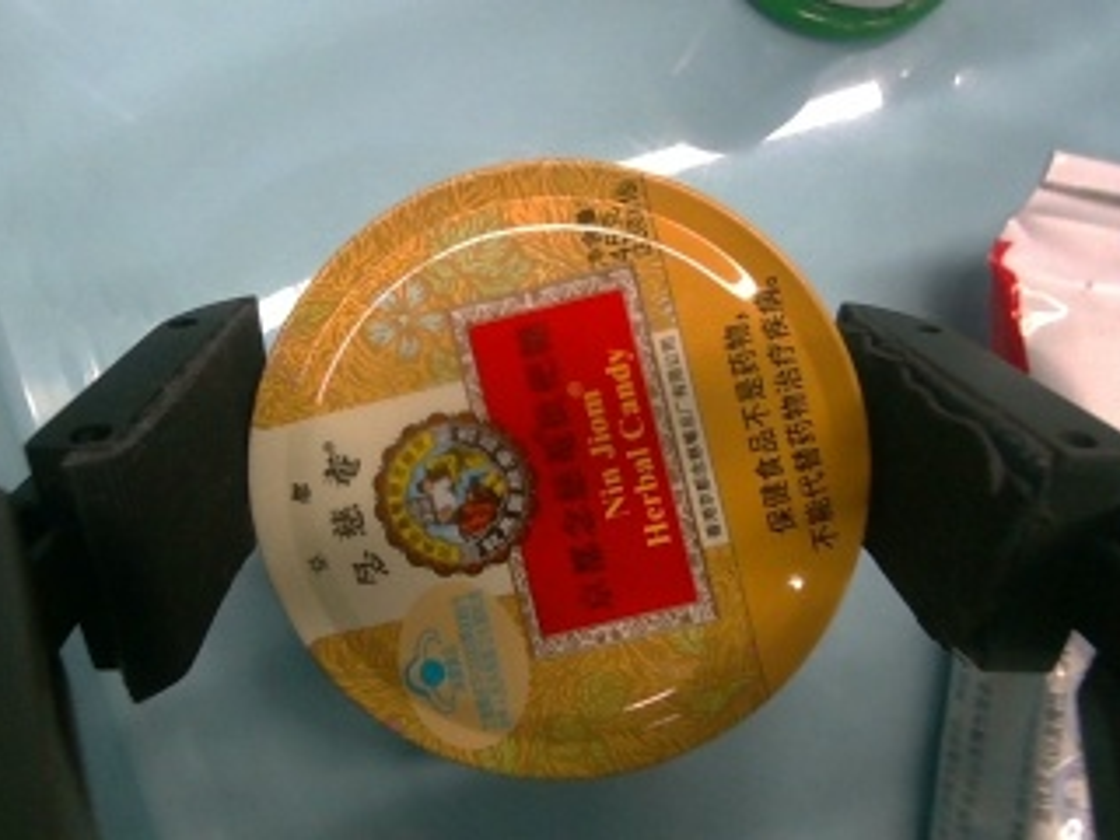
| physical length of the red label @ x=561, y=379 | 31 millimeters |
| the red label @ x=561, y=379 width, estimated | 13 millimeters |
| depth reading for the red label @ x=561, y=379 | 74 millimeters |
